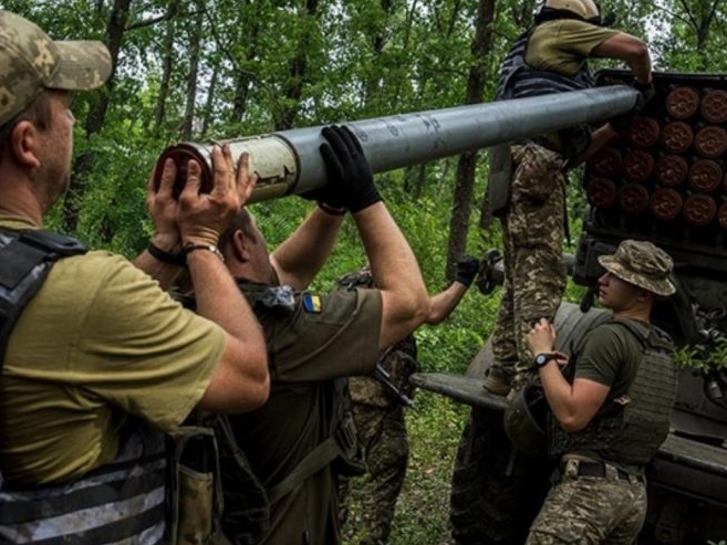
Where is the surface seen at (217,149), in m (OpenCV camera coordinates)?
(-0.37, -0.31, 2.46)

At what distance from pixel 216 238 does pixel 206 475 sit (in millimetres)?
628

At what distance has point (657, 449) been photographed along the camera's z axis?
4.47 metres

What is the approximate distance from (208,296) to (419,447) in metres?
6.55

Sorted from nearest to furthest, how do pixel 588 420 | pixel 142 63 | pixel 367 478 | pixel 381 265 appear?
pixel 381 265
pixel 588 420
pixel 367 478
pixel 142 63

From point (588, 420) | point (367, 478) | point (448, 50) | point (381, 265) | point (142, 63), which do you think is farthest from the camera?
point (142, 63)

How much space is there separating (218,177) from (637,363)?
2.56m

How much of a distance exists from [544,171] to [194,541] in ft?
11.5

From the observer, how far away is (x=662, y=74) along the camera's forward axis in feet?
18.0

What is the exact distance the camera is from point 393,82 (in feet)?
56.2

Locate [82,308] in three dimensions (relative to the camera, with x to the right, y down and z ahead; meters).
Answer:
(-0.57, 0.07, 1.94)

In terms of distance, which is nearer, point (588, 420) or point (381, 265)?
point (381, 265)

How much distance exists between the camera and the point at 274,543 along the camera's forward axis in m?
2.98

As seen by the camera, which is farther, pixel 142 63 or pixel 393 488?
pixel 142 63

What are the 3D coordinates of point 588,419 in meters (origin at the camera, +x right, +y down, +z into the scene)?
(1.00, 0.65, 4.27)

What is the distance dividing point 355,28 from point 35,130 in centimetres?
1618

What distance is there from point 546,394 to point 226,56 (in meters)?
13.3

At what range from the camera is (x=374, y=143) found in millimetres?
3060

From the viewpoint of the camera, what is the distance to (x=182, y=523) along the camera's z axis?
8.04ft

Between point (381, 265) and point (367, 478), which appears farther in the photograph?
point (367, 478)

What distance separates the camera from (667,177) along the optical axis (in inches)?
217

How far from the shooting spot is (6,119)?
2000 mm

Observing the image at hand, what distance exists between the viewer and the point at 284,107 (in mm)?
15449
